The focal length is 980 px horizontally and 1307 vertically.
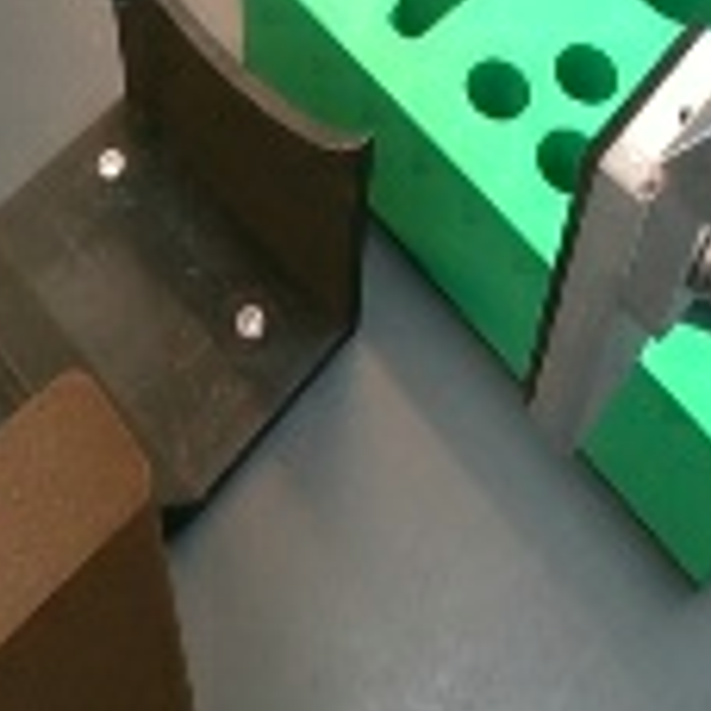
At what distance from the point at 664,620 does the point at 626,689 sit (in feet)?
0.07

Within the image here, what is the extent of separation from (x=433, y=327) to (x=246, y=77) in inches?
3.70

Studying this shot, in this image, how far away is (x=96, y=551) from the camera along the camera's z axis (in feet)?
0.48

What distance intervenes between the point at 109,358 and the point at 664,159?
249 millimetres

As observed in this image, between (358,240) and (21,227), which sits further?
(21,227)

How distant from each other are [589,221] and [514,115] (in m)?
0.23

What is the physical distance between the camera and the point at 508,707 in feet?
0.97

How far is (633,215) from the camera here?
0.11 meters

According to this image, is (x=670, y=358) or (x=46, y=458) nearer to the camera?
(x=46, y=458)

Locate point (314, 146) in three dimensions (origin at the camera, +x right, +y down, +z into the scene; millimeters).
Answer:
(-13, -48, 296)

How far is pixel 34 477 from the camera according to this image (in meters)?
0.15

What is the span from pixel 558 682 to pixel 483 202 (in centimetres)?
11.3

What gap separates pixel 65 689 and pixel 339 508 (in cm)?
16.3

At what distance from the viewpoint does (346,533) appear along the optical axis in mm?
314

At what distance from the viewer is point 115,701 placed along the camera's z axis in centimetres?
17.8

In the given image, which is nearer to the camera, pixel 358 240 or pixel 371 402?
pixel 358 240

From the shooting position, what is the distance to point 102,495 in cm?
14.9

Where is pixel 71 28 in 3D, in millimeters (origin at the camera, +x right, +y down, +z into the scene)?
(-119, -104, 400)

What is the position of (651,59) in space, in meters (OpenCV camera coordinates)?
(0.101, -0.077, 0.339)

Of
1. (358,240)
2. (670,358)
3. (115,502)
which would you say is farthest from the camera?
(358,240)

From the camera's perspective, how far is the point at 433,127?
321 millimetres

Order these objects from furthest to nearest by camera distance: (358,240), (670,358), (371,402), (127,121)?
(127,121) → (371,402) → (358,240) → (670,358)

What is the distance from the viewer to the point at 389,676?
296 mm
